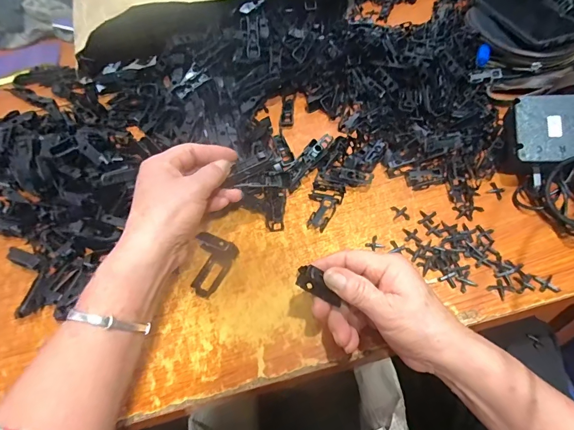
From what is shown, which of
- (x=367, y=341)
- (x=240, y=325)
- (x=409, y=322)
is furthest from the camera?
(x=240, y=325)

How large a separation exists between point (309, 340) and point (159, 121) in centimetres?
37.9

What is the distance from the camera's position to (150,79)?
605 millimetres

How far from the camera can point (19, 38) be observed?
779 millimetres

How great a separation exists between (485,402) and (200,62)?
549 mm

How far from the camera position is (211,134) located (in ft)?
1.549

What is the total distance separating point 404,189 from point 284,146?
16.5 centimetres

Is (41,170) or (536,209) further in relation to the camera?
(41,170)

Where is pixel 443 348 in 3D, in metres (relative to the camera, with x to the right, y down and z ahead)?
(0.117, 0.100, 0.266)

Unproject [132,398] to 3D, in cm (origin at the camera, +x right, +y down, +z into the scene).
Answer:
(-13.5, 16.1, 33.1)

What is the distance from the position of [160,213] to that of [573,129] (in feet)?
1.382

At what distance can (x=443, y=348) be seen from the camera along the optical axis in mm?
265

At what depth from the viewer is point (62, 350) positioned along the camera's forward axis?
248mm

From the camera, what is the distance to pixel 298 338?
0.338 metres

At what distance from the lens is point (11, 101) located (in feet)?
2.118

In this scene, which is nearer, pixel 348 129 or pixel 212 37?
pixel 348 129

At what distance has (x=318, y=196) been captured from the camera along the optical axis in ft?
1.418

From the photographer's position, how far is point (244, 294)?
37.5cm

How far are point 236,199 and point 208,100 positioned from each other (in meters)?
0.204

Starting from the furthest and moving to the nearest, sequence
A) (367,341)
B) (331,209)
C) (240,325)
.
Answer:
1. (331,209)
2. (240,325)
3. (367,341)

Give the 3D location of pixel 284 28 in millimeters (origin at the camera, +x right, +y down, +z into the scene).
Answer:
(-3, -294, 576)

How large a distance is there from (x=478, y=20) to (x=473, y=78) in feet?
0.427
